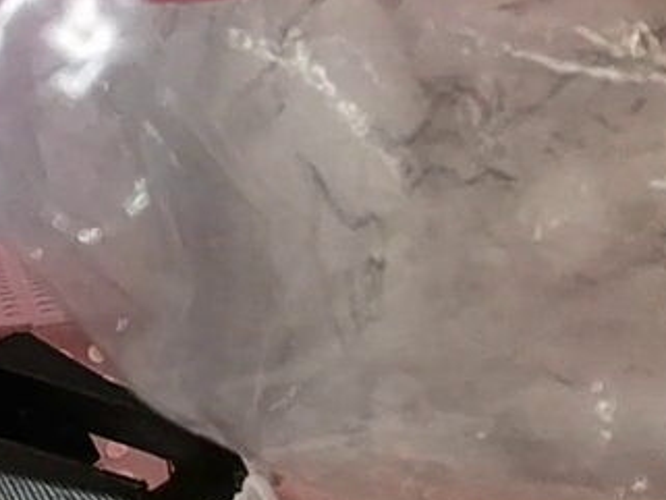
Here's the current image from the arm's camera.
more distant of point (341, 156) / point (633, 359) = Point (341, 156)
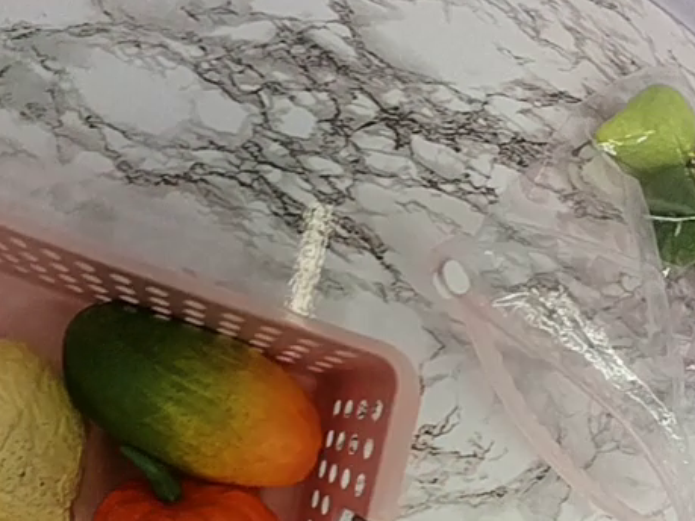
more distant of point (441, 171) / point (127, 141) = Point (441, 171)
